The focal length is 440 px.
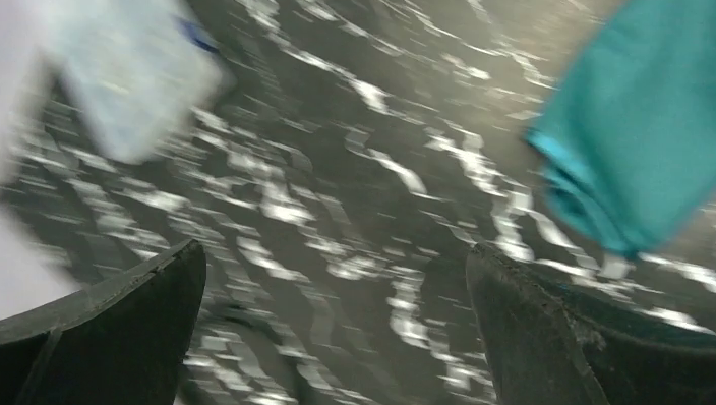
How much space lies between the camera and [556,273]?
1.050 feet

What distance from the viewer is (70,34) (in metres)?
0.417

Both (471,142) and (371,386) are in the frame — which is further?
(371,386)

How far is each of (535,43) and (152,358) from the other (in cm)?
30.8

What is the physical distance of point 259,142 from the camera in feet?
1.306

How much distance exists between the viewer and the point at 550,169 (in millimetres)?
296

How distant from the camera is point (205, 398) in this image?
448mm

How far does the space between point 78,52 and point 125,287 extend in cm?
42.1

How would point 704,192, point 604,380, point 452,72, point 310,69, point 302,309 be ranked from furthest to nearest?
point 302,309
point 310,69
point 452,72
point 704,192
point 604,380

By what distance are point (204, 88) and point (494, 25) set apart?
24.9 cm

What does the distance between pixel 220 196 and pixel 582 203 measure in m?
0.307

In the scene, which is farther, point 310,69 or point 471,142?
point 310,69

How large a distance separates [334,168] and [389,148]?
0.051 m

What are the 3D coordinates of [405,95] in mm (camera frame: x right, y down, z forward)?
(37, -84, 347)

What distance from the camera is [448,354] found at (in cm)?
35.4

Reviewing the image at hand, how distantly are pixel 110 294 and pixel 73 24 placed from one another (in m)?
0.439

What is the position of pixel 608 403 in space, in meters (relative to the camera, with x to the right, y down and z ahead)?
(0.041, 0.033, 0.073)

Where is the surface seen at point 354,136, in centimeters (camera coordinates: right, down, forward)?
(-0.3, -5.4, 36.5)

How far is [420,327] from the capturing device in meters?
0.360

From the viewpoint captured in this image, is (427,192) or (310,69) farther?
(310,69)

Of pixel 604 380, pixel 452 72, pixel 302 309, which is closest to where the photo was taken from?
pixel 604 380

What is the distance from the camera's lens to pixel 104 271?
0.488 meters

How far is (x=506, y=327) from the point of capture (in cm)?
11.5
